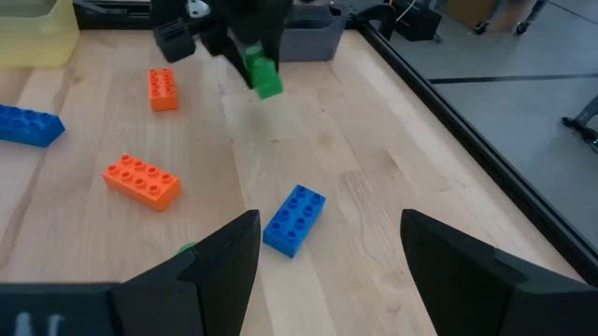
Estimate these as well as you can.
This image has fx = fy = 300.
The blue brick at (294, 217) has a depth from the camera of 11 inches.
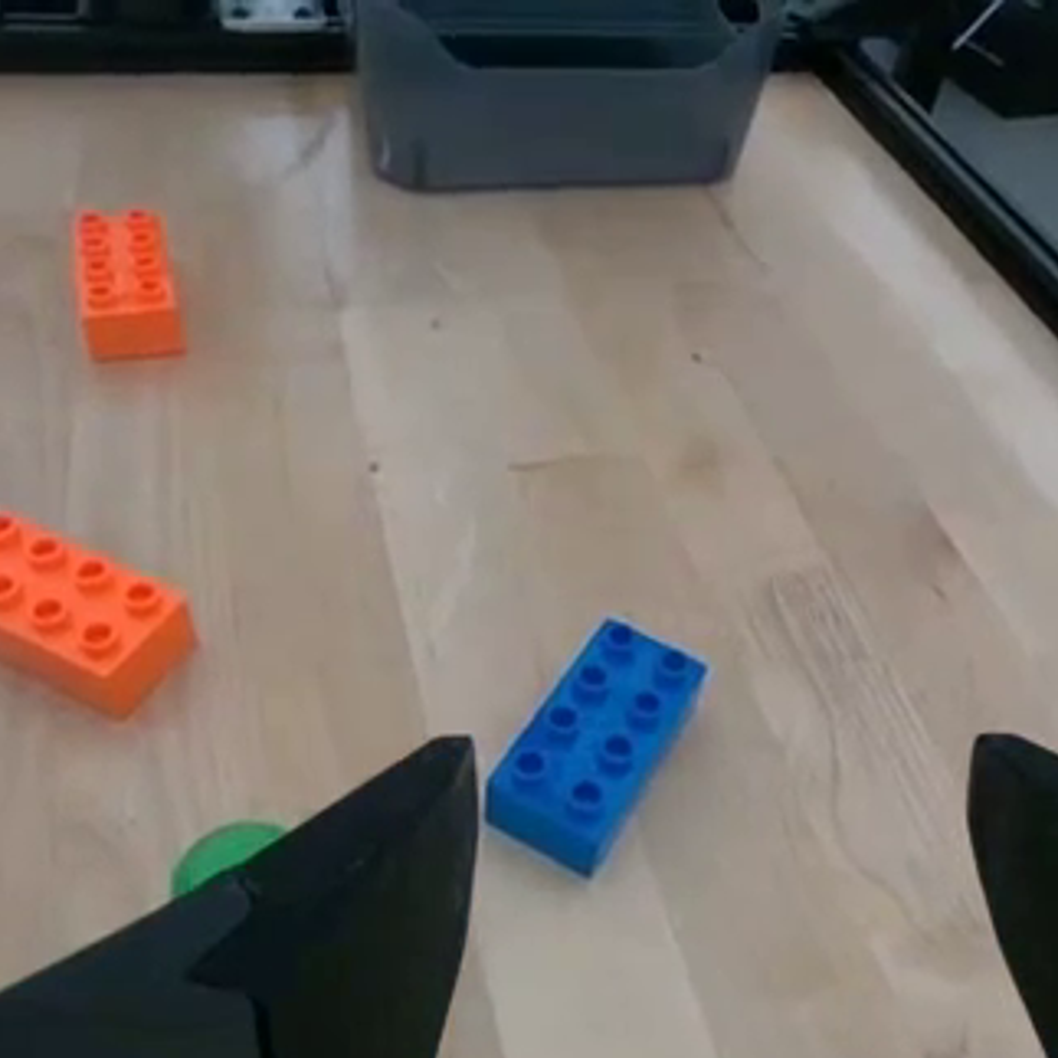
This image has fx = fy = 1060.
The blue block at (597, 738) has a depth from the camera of 10 inches.
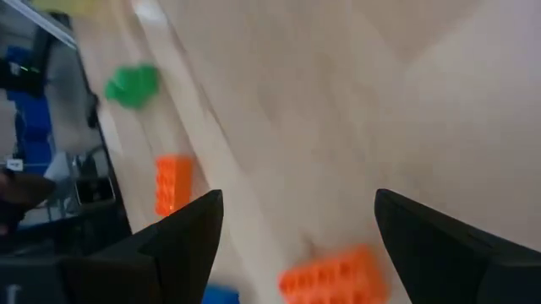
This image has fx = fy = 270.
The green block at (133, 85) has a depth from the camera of 12 inches.
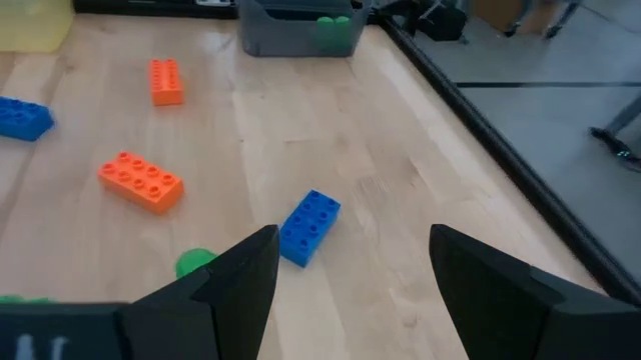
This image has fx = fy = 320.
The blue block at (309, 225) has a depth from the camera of 10 inches.
